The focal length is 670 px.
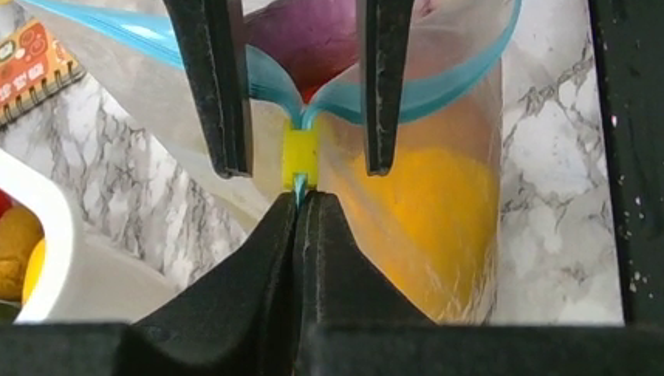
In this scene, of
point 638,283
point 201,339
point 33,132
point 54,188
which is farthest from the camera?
point 33,132

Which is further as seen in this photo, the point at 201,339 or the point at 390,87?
the point at 390,87

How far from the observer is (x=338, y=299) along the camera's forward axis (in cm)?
8.8

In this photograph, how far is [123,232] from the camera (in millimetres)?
463

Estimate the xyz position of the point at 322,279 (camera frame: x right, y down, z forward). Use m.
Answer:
(-0.001, 0.013, 0.096)

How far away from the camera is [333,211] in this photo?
0.131m

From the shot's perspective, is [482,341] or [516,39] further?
[516,39]

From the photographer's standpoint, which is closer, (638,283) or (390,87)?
(390,87)

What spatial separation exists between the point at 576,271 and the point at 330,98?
252 mm

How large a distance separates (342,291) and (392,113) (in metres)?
0.054

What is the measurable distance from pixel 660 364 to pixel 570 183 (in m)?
0.357

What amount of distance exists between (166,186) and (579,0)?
0.973 feet

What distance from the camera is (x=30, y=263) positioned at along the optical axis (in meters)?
0.415

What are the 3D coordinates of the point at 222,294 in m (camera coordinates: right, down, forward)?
(-0.014, 0.014, 0.090)

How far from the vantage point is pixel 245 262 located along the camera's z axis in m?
0.103

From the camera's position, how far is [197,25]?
12.3 cm

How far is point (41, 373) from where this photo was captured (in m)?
0.033

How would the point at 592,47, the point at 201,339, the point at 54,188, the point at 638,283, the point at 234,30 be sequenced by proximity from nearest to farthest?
the point at 201,339
the point at 234,30
the point at 54,188
the point at 638,283
the point at 592,47

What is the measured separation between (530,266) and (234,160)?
0.262 metres

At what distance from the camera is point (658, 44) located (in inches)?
14.83

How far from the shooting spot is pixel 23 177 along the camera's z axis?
0.312m

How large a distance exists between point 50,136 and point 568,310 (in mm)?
391

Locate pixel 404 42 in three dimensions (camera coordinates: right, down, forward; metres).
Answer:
(0.014, -0.028, 0.128)
